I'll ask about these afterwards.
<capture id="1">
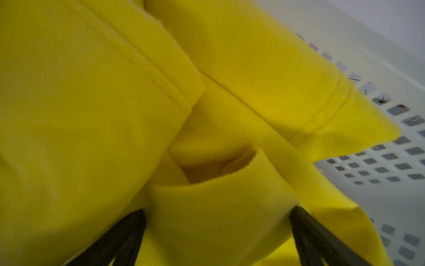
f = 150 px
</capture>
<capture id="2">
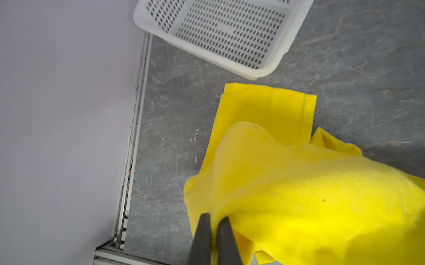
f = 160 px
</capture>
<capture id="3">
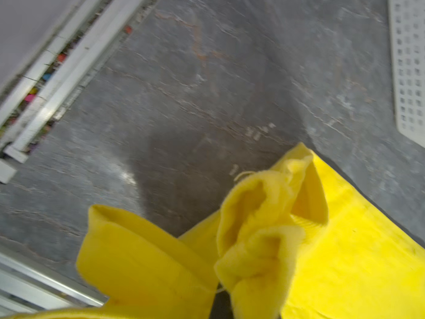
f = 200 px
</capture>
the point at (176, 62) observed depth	0.219 m
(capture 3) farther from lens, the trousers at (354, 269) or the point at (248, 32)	the trousers at (354, 269)
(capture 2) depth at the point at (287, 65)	0.387 m
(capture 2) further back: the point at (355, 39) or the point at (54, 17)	the point at (355, 39)
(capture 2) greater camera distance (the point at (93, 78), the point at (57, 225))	the point at (93, 78)
